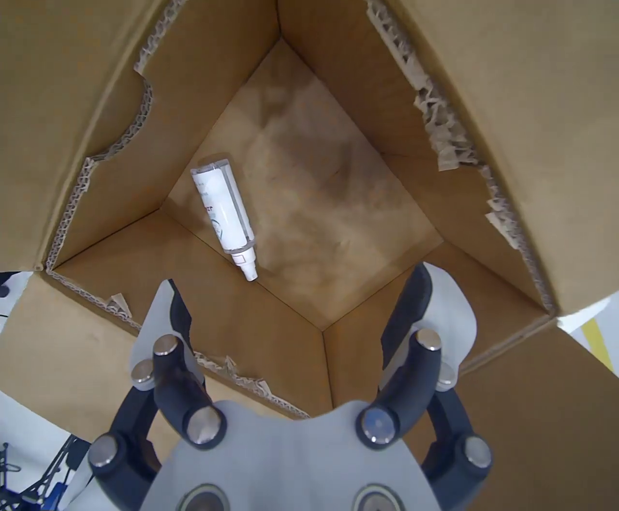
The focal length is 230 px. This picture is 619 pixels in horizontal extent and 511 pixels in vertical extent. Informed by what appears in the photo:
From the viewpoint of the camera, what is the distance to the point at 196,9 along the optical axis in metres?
0.098

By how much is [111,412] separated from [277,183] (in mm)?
260

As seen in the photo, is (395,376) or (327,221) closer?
(395,376)

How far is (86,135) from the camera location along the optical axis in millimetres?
104

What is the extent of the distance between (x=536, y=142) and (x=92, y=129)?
0.208 metres

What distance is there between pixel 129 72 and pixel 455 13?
13.7 centimetres

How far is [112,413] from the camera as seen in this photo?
0.608 ft

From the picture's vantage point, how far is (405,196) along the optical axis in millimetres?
270

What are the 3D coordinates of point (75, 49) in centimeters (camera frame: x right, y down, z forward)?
(-9.0, -8.2, 8.0)

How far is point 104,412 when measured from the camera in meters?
0.184

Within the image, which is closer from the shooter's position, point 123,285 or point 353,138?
point 123,285

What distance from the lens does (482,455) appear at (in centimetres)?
5.9

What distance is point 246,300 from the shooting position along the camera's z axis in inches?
11.19

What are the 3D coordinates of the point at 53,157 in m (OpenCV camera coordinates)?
(-0.121, -0.047, 0.103)

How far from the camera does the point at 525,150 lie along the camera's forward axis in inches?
3.95

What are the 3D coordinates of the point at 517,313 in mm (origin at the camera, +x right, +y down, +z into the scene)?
(177, 49, 184)

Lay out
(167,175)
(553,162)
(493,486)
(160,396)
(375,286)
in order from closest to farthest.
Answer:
(160,396)
(553,162)
(493,486)
(167,175)
(375,286)

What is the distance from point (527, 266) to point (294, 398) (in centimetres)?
22.7

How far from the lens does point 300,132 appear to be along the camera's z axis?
237 millimetres

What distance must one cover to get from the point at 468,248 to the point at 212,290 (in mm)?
275

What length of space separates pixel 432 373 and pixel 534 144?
0.115 m

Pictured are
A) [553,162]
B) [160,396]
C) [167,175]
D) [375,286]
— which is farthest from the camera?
[375,286]
